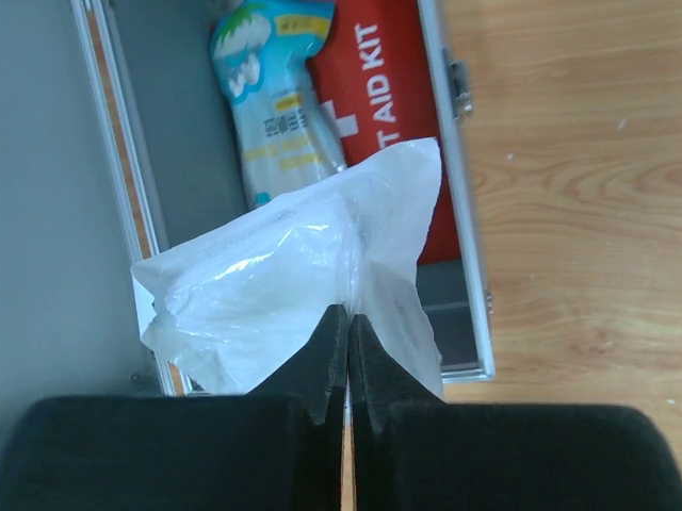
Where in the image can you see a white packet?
(285, 277)

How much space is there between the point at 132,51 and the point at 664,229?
31.5 centimetres

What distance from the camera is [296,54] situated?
269mm

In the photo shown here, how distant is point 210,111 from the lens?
0.990 ft

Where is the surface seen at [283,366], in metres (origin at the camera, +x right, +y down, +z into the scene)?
(-0.012, 0.023, 0.094)

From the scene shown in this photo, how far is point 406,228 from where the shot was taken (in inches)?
6.03

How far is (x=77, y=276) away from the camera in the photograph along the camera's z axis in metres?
0.249

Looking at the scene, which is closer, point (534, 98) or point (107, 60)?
point (107, 60)

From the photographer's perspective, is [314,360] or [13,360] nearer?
[314,360]

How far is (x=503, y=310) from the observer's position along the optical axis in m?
0.303

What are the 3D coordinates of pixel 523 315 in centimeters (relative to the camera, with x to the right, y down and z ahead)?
(12.1, 4.0, 30.0)

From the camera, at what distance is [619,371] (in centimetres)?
28.6

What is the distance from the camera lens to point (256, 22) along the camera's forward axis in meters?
0.266

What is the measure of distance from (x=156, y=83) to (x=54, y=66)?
0.052 meters

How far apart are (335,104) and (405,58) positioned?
0.050 meters

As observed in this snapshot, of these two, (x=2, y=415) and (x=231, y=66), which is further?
(x=231, y=66)

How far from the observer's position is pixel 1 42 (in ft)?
0.771

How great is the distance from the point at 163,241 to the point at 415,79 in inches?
6.80
